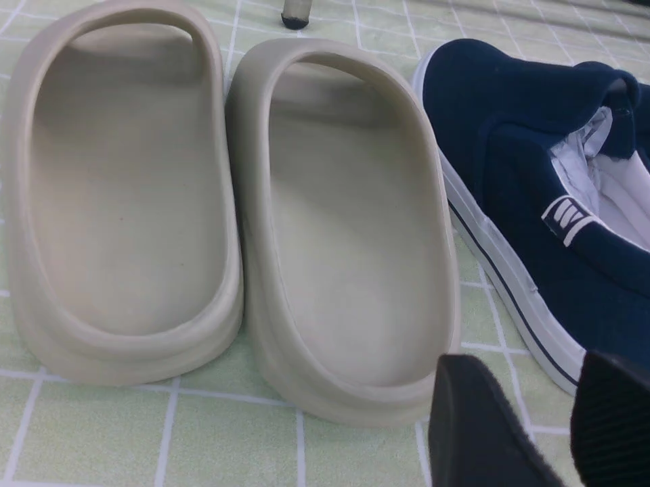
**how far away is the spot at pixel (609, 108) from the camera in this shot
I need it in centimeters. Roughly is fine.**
31 centimeters, roughly.

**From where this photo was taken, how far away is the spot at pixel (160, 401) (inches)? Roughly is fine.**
9 inches.

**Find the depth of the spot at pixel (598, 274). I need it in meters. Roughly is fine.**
0.25 meters, roughly.

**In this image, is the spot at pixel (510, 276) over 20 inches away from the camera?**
nope

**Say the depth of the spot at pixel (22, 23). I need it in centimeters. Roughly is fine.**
Maybe 39 centimeters.

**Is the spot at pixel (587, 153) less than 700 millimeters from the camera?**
yep

